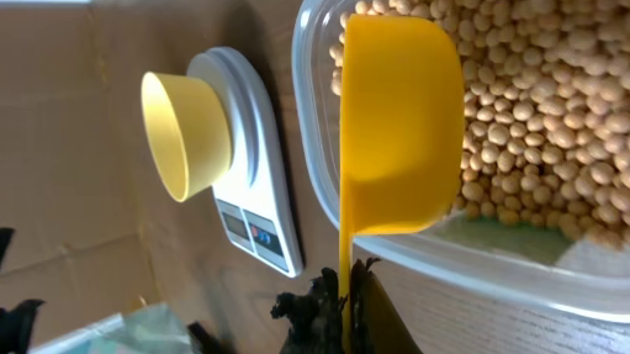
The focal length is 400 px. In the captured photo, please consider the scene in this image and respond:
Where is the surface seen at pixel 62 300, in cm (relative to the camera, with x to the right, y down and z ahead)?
(-64.6, 31.5, 105.8)

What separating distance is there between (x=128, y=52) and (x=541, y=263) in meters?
0.833

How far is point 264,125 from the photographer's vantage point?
1.130 feet

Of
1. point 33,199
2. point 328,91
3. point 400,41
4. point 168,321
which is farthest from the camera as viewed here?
point 168,321

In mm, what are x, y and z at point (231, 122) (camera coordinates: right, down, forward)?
(-72, -47, 350)

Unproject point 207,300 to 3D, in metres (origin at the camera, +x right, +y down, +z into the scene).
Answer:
(-0.189, 0.219, 0.726)

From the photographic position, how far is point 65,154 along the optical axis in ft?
3.408

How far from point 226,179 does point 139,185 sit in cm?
69.7

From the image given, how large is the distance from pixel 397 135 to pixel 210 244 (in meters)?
0.576

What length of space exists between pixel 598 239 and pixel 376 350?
0.094 m

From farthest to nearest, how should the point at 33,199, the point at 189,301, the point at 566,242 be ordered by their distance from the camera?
the point at 33,199 > the point at 189,301 > the point at 566,242

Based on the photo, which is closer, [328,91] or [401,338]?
[401,338]

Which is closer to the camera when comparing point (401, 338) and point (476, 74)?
point (401, 338)

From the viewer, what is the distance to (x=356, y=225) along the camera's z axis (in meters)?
0.097

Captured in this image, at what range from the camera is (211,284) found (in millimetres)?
677

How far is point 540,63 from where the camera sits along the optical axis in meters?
0.126

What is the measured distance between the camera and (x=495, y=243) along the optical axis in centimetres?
13.7

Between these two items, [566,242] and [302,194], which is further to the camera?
[302,194]

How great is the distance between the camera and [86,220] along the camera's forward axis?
42.24 inches

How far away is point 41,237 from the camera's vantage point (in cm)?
102.3

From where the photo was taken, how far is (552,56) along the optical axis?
0.398 feet

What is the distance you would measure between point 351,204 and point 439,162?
0.080 feet

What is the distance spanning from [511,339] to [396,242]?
0.110m
